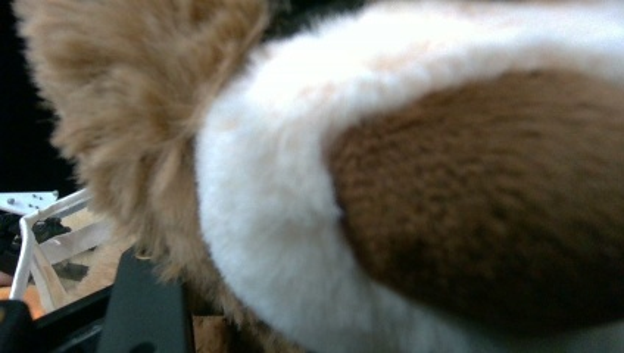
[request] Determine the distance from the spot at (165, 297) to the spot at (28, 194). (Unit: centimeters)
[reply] Close to 47.0 cm.
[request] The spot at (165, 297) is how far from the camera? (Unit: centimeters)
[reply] Roughly 7.2 cm.
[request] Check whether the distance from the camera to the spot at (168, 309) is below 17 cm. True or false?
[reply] True.
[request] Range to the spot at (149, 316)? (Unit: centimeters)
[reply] It's 6.8 cm away.
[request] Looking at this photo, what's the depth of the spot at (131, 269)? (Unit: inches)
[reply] I'd estimate 3.1 in.
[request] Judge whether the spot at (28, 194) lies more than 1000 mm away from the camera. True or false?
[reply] False.
